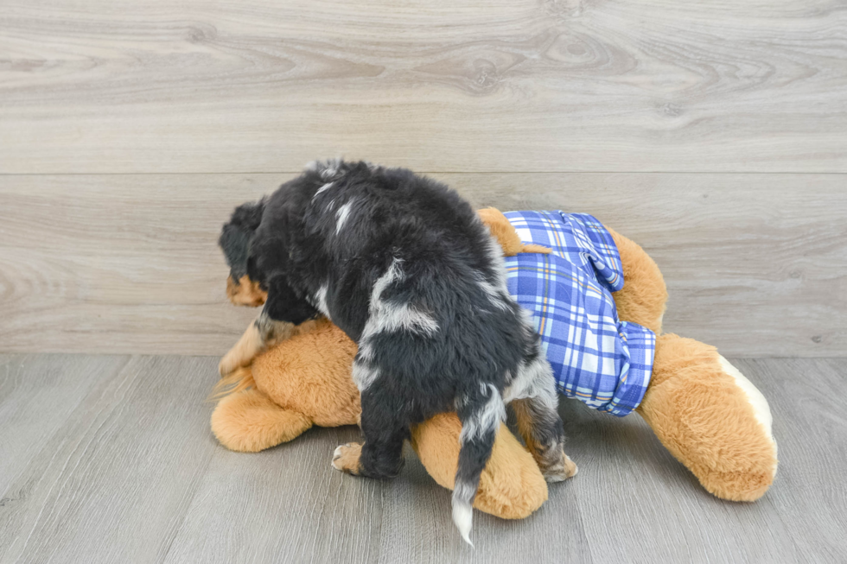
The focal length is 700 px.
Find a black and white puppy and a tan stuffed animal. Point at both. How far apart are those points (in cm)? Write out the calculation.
Black and white puppy: pixel (398, 311), depth ≈ 55.5 cm
Tan stuffed animal: pixel (510, 476), depth ≈ 58.7 cm
Offset across the image ≈ 16.8 cm
Depth offset = 58.7 - 55.5 = 3.2 cm
Distance = √(offset across the image² + depth offset²) = √(16.8² + 3.2²) = 17.1 cm
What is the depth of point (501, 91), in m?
0.738
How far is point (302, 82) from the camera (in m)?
0.743
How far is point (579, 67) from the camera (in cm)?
72.9
